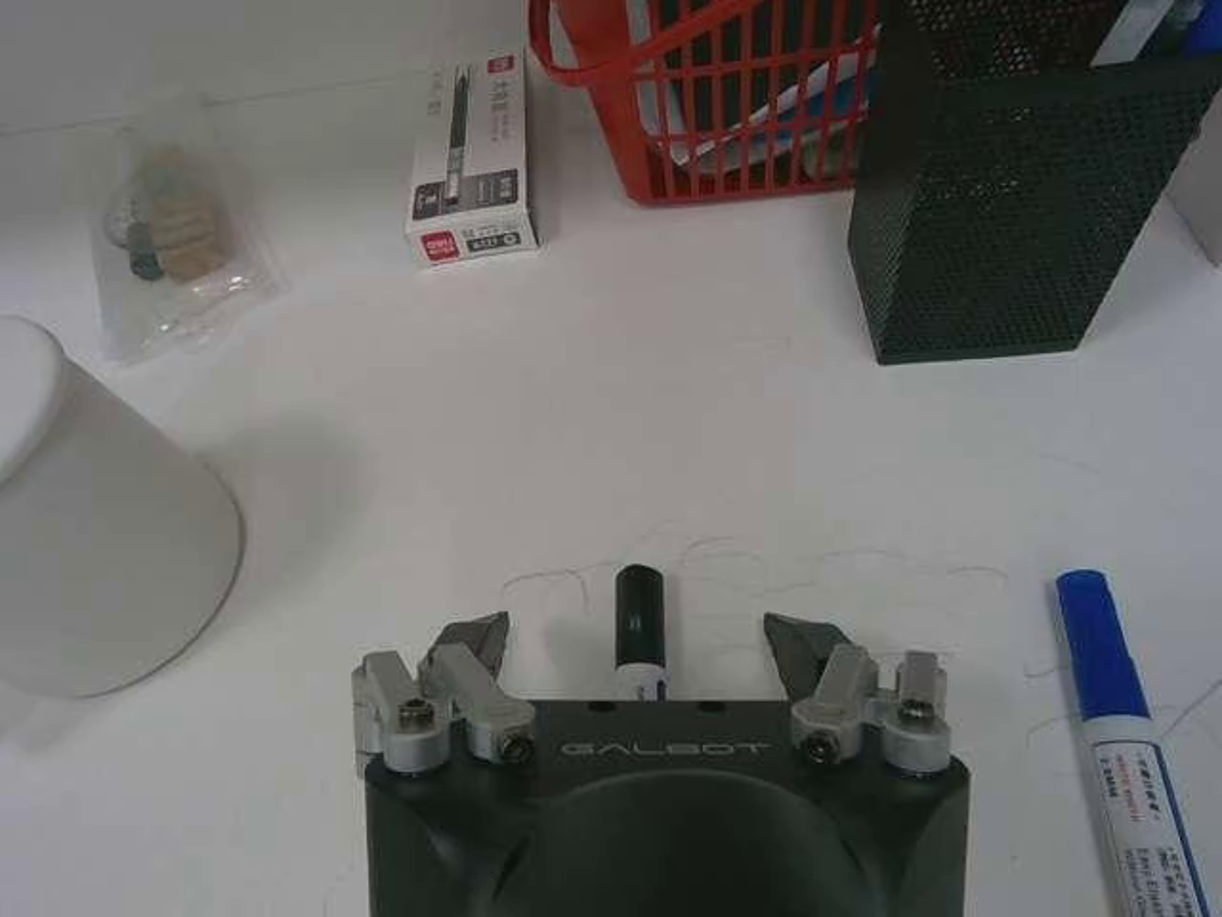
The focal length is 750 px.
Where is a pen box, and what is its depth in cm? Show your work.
Position in the image: (474, 161)
Opposite edges: (415, 160), (525, 151)
Size in the image = √((525 - 415)² + (160 - 151)²) = 110 px
Actual size ≈ 5.6 cm
Depth = focal length · actual size / size in the image = 750 · 5.6 / 110 = 38.2 cm
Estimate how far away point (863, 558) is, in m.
0.240
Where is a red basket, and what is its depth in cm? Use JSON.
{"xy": [711, 98], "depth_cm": 29.8}
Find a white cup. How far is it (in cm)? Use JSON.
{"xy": [86, 518], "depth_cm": 21.1}
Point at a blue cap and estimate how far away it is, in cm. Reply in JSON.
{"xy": [1112, 703], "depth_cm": 19.3}
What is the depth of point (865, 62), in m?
0.280
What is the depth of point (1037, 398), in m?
0.264
